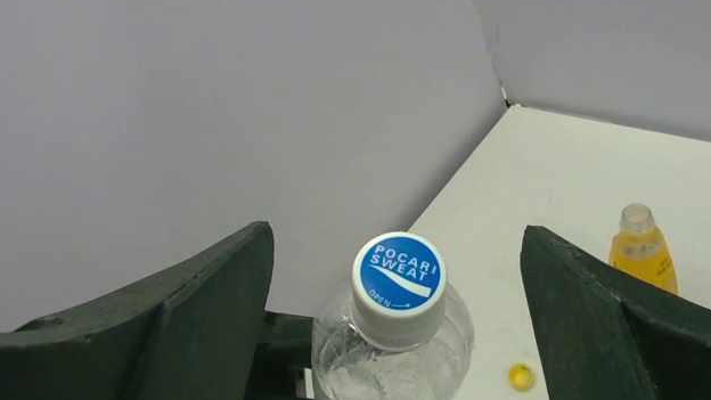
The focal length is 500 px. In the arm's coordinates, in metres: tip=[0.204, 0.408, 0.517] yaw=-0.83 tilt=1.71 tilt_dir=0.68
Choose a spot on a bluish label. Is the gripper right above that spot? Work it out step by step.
Bluish label: pixel (400, 272)
Spot straight below the gripper: (407, 248)
Error right in the image ≈ -0.004 m
Error up in the image ≈ -0.007 m
Image right, in the arm's axes = (cos(yaw), sin(yaw)) = (cos(-0.83), sin(-0.83)) = (0.675, -0.738)
Image up, in the arm's axes = (-sin(yaw), cos(yaw)) = (0.738, 0.675)
Move = error right * image right + error up * image up = -0.004 * (0.675, -0.738) + (-0.007) * (0.738, 0.675) = (-0.008, -0.002) m
New position = tip + move = (0.204, 0.408) + (-0.008, -0.002) = (0.196, 0.406) m
Length of the move = sqrt((-0.008)^2 + (-0.002)^2) = 0.008 m
Lined up (within 0.02 m)? 0.008 < 0.02, so yes
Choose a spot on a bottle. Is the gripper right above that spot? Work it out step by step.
Bottle: pixel (393, 324)
Spot straight below the gripper: (407, 248)
Error right in the image ≈ -0.008 m
Error up in the image ≈ -0.019 m
Image right, in the arm's axes = (cos(yaw), sin(yaw)) = (cos(-0.83), sin(-0.83)) = (0.675, -0.738)
Image up, in the arm's axes = (-sin(yaw), cos(yaw)) = (0.738, 0.675)
Move = error right * image right + error up * image up = -0.008 * (0.675, -0.738) + (-0.019) * (0.738, 0.675) = (-0.019, -0.007) m
New position = tip + move = (0.204, 0.408) + (-0.019, -0.007) = (0.185, 0.401) m
Length of the move = sqrt((-0.019)^2 + (-0.007)^2) = 0.02025 m
Lined up (within 0.02 m)? 0.02025 >= 0.02, so no
